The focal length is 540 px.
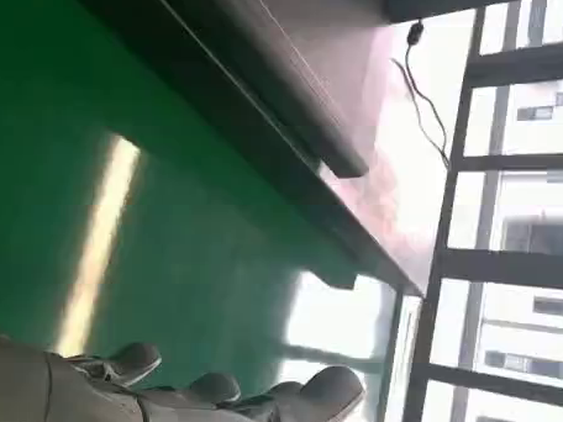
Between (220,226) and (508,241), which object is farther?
(508,241)

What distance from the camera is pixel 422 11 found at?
51.0 cm

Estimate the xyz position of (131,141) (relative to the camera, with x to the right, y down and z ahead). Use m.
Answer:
(-0.106, -0.049, 0.372)

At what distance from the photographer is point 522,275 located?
251.3cm

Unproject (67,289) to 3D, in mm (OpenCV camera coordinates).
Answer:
(-136, 50, 324)

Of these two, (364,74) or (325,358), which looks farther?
(325,358)

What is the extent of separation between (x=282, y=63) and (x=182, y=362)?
24.6 centimetres

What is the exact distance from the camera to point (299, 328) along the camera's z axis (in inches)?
24.10

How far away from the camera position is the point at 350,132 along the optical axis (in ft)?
1.528

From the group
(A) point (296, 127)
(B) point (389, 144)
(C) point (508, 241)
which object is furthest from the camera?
(C) point (508, 241)

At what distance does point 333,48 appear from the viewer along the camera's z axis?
16.92 inches

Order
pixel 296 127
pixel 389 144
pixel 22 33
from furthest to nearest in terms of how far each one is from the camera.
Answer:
pixel 389 144 → pixel 296 127 → pixel 22 33

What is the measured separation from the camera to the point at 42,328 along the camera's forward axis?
307mm

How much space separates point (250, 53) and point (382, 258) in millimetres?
382

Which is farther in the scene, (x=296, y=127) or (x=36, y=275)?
(x=296, y=127)

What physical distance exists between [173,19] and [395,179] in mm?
383

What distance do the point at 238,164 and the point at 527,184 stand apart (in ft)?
8.449

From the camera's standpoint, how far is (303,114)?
415 mm

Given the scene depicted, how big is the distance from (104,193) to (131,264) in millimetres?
57

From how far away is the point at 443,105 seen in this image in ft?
2.760

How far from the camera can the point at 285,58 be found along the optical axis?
372mm

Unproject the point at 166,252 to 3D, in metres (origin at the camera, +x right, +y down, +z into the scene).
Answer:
(-0.090, 0.032, 0.407)

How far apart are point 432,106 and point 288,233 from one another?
1.084 ft
